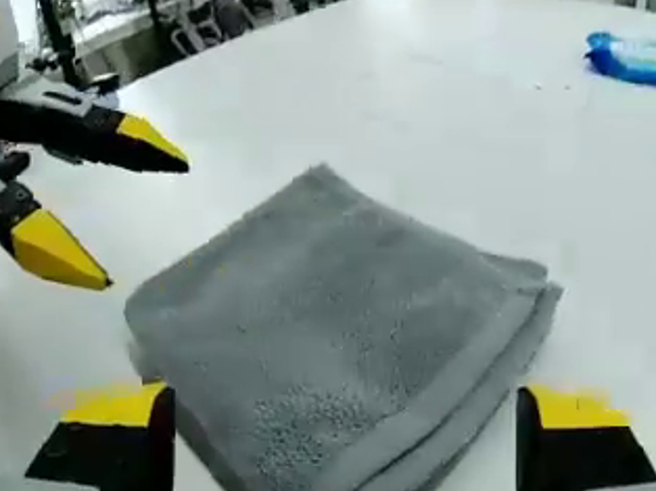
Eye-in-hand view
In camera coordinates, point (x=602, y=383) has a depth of 18.2 centimetres.
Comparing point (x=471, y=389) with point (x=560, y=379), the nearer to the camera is point (x=471, y=389).
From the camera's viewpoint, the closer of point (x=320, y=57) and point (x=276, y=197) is point (x=276, y=197).
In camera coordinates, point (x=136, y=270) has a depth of 31.6 centimetres.
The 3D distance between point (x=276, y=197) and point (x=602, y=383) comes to 22.6 centimetres.
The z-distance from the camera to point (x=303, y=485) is 14.2 centimetres.
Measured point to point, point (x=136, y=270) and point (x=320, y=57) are 47.5 centimetres apart.
